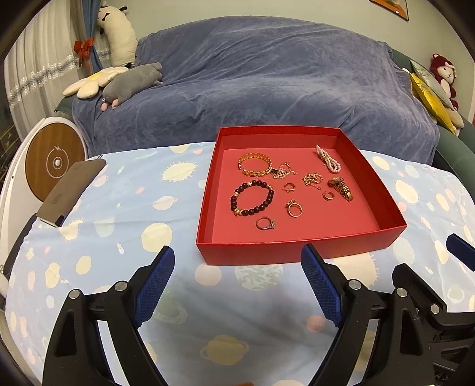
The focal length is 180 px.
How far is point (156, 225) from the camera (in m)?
0.235
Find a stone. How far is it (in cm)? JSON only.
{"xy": [266, 223], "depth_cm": 23.1}
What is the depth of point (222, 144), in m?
0.341
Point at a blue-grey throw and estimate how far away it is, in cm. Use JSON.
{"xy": [267, 77], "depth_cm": 82.8}
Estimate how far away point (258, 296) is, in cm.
16.8
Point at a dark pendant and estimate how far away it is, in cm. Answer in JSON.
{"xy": [274, 171], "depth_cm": 29.6}
